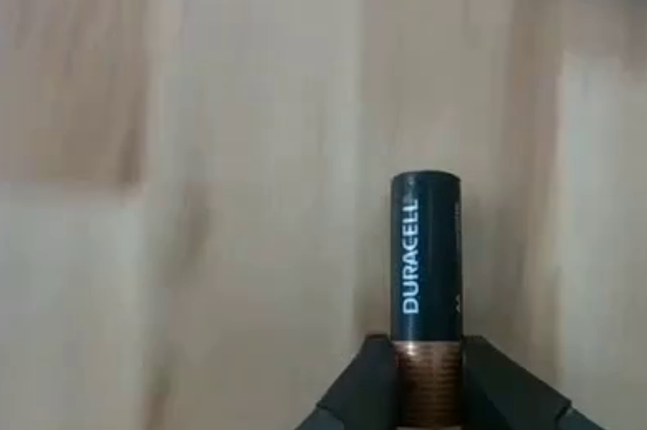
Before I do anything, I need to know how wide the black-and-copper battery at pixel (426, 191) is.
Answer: 1.3 cm
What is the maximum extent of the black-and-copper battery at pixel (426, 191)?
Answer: 4.8 cm
